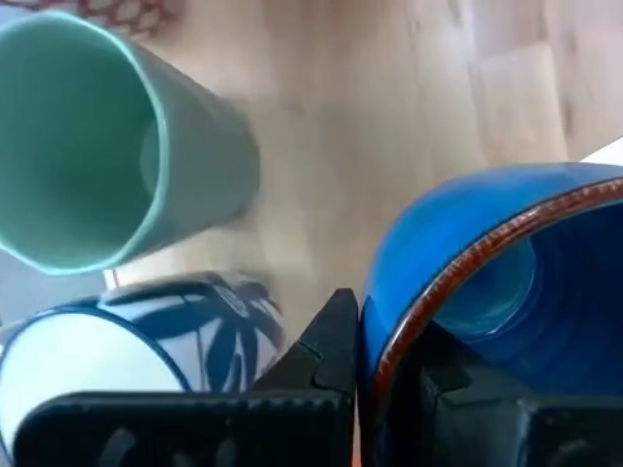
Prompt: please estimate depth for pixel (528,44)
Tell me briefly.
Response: Looks like 22.8 cm.

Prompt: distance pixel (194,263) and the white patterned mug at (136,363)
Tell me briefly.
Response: Just about 11.6 cm.

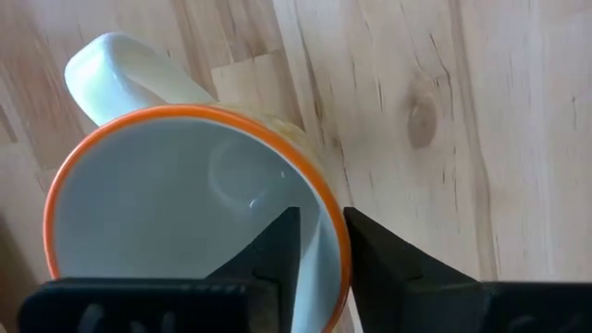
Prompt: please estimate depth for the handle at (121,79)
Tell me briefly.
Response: Looks like 8.3 cm.

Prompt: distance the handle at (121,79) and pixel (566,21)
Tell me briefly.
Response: Just about 20.7 cm.

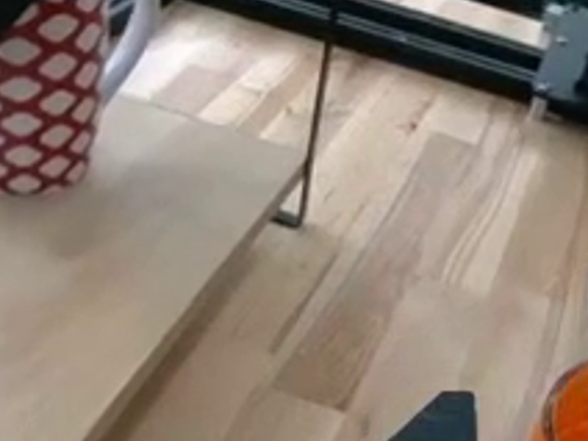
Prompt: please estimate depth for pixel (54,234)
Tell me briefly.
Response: Looks like 42.9 cm.

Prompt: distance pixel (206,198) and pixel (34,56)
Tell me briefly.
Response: Just about 10.5 cm.

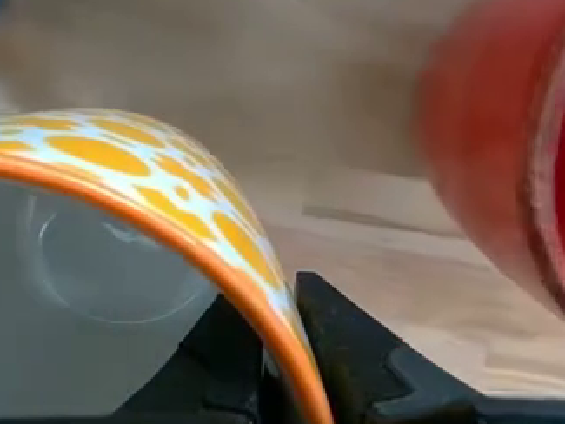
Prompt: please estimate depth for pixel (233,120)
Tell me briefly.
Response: Looks like 19.3 cm.

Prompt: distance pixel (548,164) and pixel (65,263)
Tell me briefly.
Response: Just about 11.9 cm.

